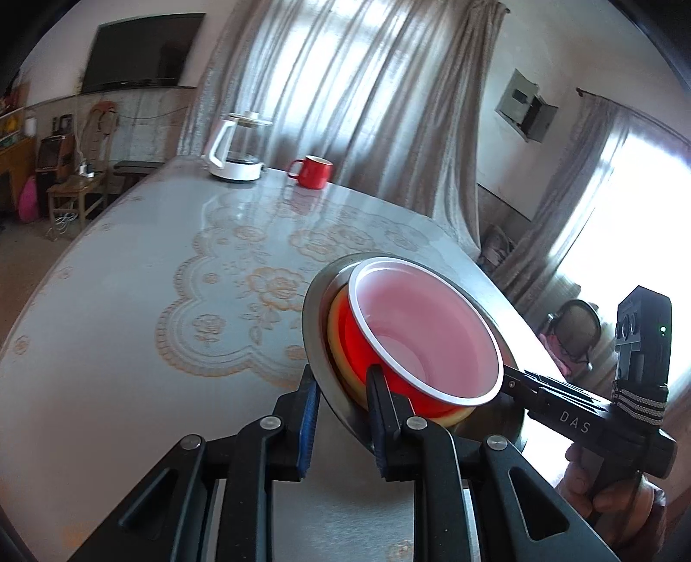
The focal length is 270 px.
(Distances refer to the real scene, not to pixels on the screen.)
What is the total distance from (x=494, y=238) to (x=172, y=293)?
9.043 feet

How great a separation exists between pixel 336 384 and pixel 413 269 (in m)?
0.116

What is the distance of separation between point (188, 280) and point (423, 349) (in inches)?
10.54

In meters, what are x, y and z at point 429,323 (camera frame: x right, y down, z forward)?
(0.068, 0.016, 0.200)

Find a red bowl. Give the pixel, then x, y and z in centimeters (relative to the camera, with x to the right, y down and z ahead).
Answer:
(358,352), at (0.7, 2.3, 12.2)

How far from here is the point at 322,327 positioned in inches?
5.29

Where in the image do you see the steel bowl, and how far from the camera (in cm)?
[318,346], 12.4 cm

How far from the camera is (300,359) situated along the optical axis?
0.263m

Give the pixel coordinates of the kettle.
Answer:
(238,149)

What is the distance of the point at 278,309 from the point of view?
1.001 feet

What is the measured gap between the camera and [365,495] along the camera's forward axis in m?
0.175

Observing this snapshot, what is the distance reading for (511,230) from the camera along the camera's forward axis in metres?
2.381

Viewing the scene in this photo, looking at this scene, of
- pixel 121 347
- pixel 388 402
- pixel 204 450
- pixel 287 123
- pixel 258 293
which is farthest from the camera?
pixel 287 123

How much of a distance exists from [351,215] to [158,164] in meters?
1.649

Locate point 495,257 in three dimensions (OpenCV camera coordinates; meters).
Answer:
(1.510, -0.445, 2.290)

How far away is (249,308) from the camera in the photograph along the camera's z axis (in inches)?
11.35

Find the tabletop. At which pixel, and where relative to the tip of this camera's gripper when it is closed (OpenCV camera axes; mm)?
[130, 303], offset (-229, -34, 89)

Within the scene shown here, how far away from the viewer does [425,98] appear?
135.3 cm

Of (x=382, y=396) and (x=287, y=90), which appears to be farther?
(x=287, y=90)

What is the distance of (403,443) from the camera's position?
0.073 m

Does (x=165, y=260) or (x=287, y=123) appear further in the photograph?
(x=287, y=123)
